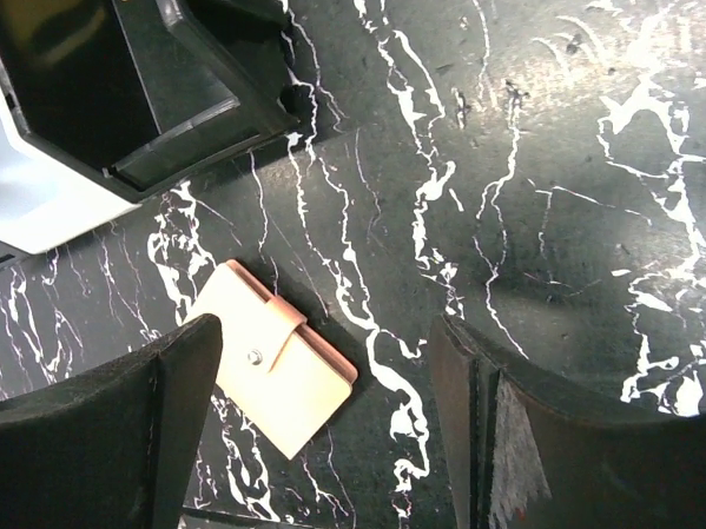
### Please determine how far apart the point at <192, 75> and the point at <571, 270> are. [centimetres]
20.4 centimeters

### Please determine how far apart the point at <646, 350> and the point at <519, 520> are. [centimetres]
14.7 centimeters

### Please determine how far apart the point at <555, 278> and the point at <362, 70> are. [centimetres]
13.0 centimeters

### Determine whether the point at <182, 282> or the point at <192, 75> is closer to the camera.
the point at <192, 75>

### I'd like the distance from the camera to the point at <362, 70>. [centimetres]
21.9 centimeters

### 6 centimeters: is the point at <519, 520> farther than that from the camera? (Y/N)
Y

